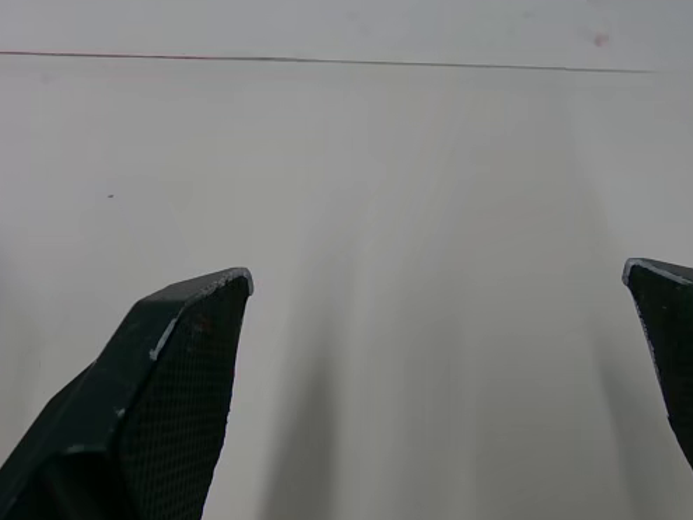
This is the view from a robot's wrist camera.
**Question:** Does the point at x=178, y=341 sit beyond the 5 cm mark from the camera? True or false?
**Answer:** true

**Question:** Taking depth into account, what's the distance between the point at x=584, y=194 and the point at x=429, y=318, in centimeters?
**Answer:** 7.4 cm

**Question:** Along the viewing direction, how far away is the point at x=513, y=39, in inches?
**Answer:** 9.4 in

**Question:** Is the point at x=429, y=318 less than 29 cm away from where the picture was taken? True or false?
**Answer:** true

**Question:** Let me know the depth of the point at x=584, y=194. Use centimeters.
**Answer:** 17.8 cm

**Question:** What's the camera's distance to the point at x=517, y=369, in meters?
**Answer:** 0.140 m

